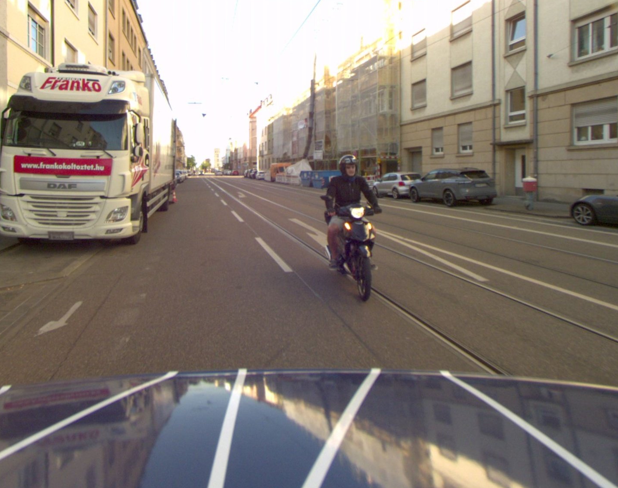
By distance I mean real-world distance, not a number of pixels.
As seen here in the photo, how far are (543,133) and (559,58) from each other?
118 inches

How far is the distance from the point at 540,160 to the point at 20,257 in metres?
19.1

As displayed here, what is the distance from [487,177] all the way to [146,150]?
13921 millimetres

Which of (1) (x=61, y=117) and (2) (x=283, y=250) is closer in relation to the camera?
(1) (x=61, y=117)

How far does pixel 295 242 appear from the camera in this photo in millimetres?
9016

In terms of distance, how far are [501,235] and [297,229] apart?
4.88 metres

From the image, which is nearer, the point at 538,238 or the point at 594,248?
the point at 594,248

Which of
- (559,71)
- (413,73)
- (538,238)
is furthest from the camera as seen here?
(413,73)

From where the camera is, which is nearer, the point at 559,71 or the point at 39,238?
the point at 39,238

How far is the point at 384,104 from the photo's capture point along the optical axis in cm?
2754

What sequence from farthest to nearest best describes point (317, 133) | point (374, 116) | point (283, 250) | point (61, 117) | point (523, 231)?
point (317, 133) → point (374, 116) → point (523, 231) → point (283, 250) → point (61, 117)

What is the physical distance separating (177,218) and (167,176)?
1.60 metres

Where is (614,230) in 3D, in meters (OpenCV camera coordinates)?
(7.92, -0.52, 12.20)

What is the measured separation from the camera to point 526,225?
13.1 metres

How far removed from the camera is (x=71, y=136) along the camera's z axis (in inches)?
247

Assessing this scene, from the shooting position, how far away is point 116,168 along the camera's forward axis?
647 centimetres

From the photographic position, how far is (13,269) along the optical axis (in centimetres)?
620

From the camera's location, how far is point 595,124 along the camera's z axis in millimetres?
15922

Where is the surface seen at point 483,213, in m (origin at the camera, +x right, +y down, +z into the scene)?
(6.30, -1.30, 16.14)

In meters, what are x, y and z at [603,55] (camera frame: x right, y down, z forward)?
(10.37, -6.89, 15.23)

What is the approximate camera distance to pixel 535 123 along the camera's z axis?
18043 millimetres

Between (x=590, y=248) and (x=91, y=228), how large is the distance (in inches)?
391

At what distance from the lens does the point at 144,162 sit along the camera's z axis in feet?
27.4
